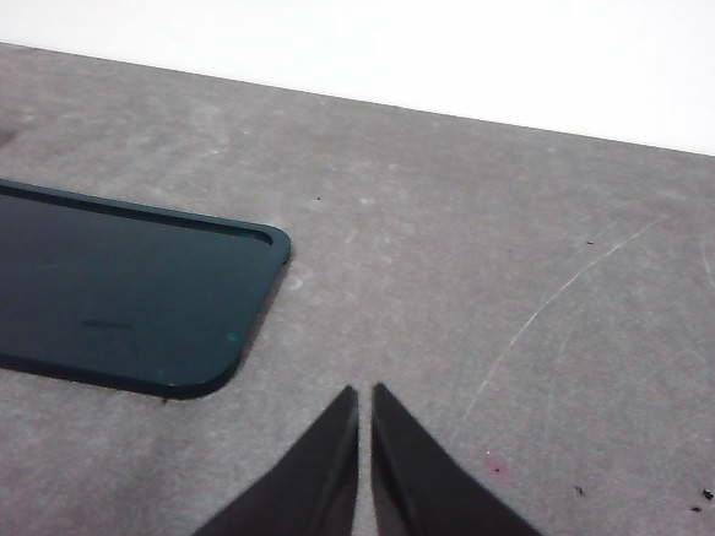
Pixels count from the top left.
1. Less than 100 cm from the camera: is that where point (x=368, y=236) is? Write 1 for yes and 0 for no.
1
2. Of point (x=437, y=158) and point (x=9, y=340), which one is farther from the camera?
point (x=437, y=158)
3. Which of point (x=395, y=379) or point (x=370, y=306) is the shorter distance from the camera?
point (x=395, y=379)
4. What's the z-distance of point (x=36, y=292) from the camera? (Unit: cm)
31.6
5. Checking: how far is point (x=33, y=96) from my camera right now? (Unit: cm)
57.5
